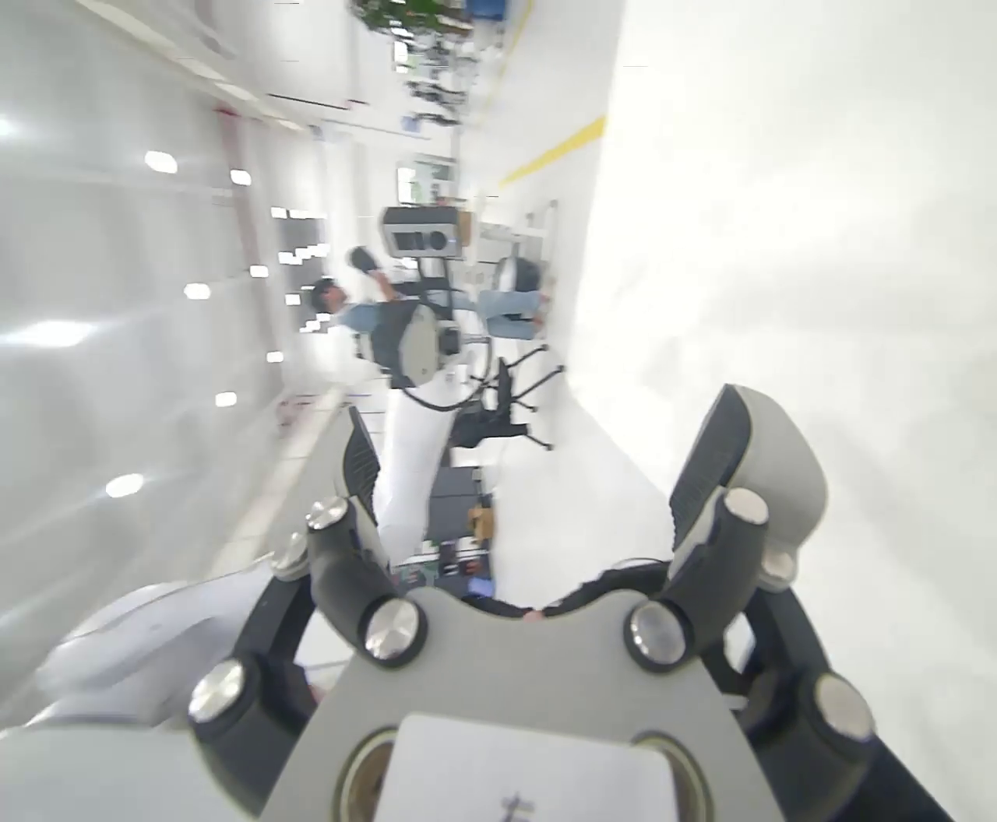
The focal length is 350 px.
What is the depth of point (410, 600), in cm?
6.1
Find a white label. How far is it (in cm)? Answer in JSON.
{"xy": [452, 769], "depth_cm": 4.4}
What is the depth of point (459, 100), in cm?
507.2
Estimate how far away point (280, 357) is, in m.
5.95
